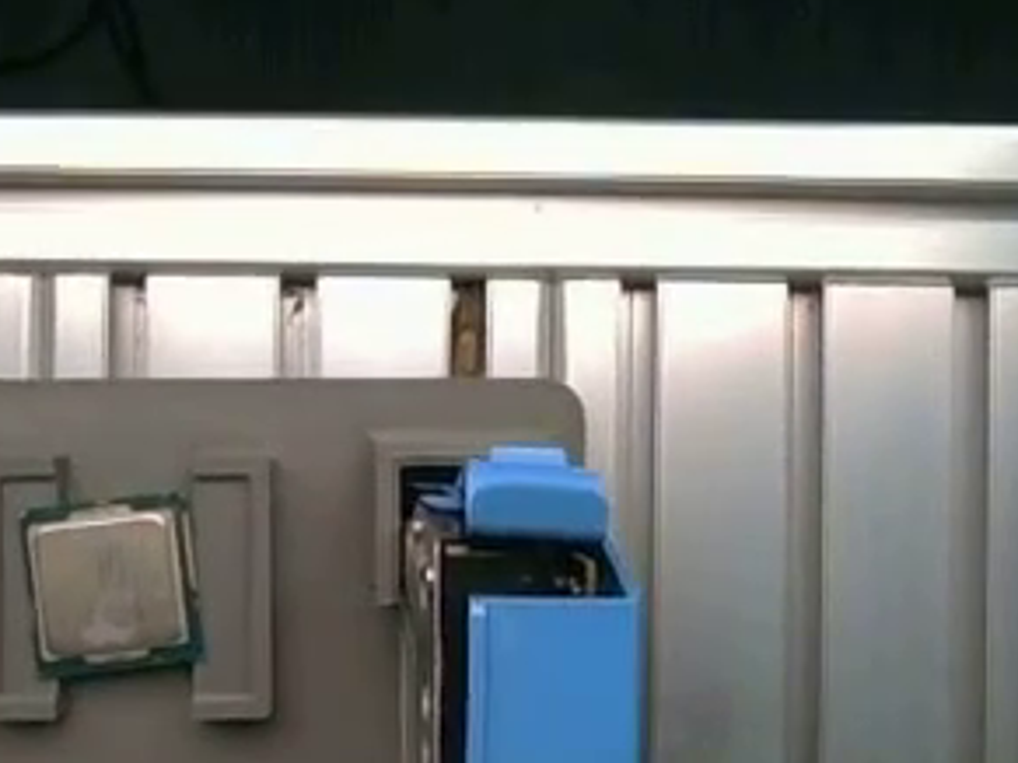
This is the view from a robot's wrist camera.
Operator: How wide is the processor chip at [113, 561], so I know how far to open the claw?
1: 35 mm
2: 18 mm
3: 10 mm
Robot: 1
